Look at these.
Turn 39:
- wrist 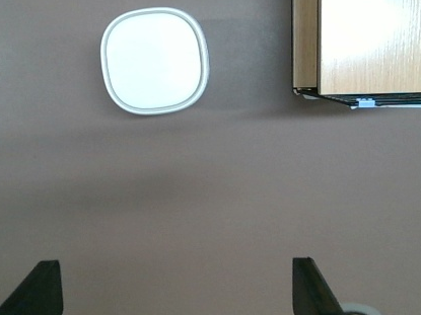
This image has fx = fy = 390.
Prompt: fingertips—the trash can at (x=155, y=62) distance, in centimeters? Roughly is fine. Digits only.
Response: 36

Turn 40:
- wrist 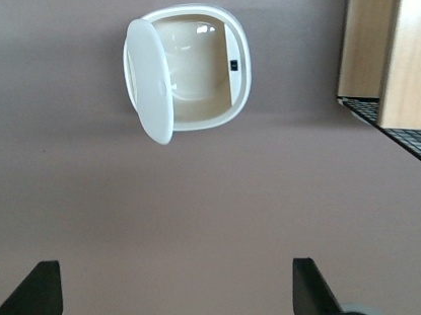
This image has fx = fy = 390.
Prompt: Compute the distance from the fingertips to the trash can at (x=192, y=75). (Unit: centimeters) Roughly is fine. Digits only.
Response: 40

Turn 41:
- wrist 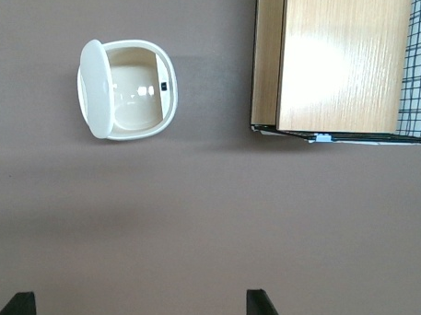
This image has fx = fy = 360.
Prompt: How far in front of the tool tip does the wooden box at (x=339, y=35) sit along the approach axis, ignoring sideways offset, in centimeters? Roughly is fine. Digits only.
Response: 31

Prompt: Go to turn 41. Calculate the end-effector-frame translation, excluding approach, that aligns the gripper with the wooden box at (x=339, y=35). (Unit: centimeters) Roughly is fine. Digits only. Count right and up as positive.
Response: 22, 18

